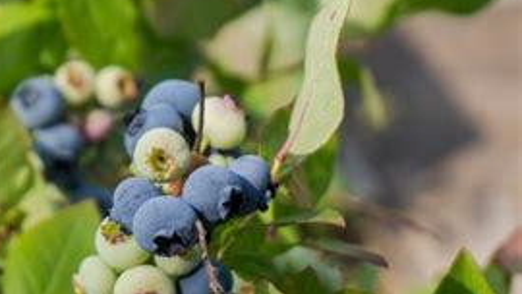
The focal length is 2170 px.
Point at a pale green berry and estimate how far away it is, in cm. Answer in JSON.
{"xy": [161, 155], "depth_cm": 48.6}
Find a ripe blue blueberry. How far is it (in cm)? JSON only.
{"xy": [165, 227], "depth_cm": 47.5}
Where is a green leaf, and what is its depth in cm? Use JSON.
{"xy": [321, 74], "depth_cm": 49.6}
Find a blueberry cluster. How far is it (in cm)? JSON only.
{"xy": [174, 205], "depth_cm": 47.6}
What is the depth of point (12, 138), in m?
0.588
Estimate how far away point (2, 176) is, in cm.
59.3
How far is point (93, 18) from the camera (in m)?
0.640
